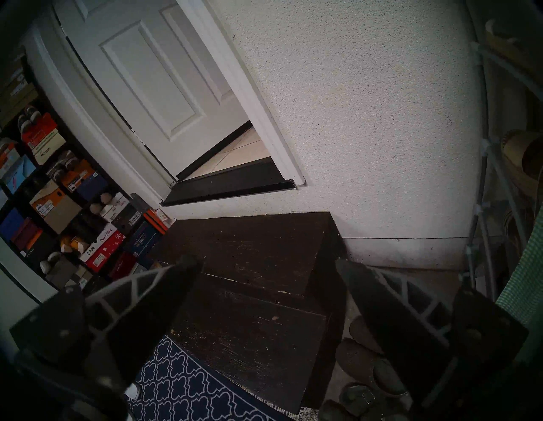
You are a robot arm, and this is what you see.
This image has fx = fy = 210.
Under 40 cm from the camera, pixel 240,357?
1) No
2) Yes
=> 1
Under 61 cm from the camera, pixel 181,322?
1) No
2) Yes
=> 1
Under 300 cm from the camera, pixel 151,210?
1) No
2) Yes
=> 2
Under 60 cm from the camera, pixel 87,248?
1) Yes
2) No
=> 2
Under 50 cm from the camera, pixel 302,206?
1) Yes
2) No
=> 2
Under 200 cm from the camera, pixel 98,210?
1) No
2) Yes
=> 2
